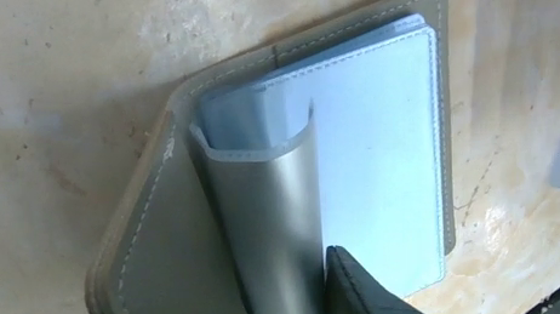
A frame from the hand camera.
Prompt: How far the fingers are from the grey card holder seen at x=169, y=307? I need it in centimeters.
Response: ~6.6 cm

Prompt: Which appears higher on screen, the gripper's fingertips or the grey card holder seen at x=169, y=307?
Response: the gripper's fingertips

